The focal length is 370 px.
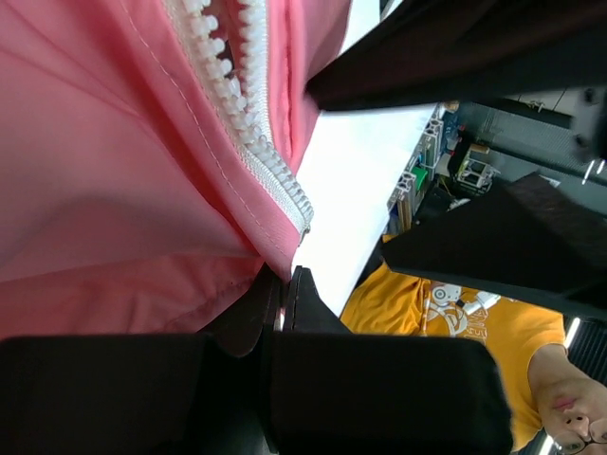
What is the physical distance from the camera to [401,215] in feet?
2.780

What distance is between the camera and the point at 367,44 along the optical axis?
9.8 centimetres

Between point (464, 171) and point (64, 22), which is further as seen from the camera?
point (464, 171)

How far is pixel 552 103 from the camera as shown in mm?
3503

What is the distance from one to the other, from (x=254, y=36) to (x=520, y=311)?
0.987 metres

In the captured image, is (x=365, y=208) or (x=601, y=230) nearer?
(x=601, y=230)

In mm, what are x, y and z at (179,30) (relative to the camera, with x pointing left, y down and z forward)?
(31, -50, 92)

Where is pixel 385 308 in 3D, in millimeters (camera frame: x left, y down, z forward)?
(-189, 179, 860)

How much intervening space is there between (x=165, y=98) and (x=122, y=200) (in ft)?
0.132

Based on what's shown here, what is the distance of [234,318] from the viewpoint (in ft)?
0.294

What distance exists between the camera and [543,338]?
85.3 cm

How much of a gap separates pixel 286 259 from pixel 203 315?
60 mm

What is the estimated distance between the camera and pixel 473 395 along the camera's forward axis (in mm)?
30

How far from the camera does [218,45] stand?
0.095 metres

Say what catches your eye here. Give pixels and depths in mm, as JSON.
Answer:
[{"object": "coral hem", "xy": [114, 190], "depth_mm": 120}]

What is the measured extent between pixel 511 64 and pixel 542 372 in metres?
0.929

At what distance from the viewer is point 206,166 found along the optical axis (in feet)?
0.355

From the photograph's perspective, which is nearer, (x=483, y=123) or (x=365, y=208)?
(x=365, y=208)
